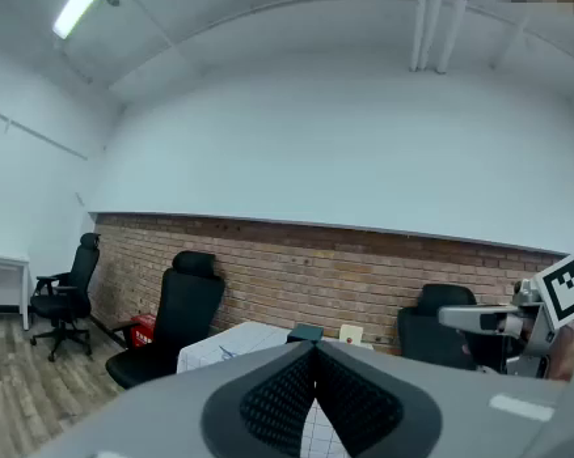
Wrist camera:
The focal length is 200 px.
Input: Which is closer: the point at [229, 262], the point at [434, 161]? Tell me briefly.
Output: Going with the point at [434, 161].
Input: I need to know which is nearer the camera, the point at [485, 210] or the point at [355, 79]. Answer in a sentence.
Output: It looks like the point at [485, 210] is nearer.
Input: Determine the distance from the point at [229, 262] to the point at [300, 236]. Report lengths in centimetres. A rough figure will do. Tell me briefly.
Output: Roughly 54 cm.
Input: Not the pixel distance, the real one: how far is the point at [434, 161] from the point at [485, 210], in centimetres? A rough figure will do. Tell me briefly.
Output: About 42 cm, straight-line.
